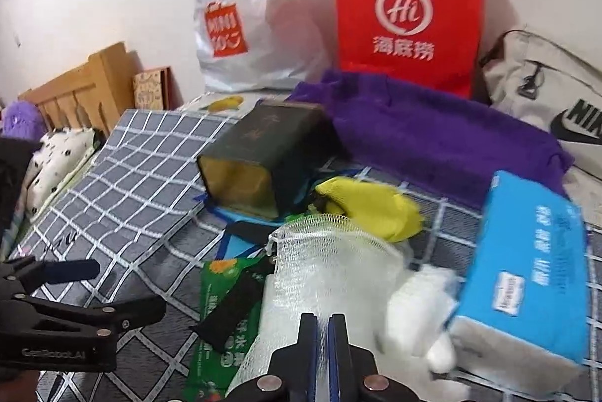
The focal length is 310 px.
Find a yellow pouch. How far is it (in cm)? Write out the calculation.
Location: (380, 209)
Opposite edges: (323, 182), (421, 228)
Size in the image = √((421 - 323)² + (228 - 182)²) = 108 px
Real size ≈ 6.4 cm
Distance from the camera = focal length · real size / size in the image = 310 · 6.4 / 108 = 18.4 cm
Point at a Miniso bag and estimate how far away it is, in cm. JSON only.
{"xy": [256, 37], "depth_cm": 38.9}
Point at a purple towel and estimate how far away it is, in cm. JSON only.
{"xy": [443, 142], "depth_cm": 34.5}
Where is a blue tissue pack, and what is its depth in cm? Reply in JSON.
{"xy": [518, 328], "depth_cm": 13.0}
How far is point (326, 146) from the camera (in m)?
0.313
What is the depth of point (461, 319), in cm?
14.2
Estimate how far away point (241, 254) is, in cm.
24.6
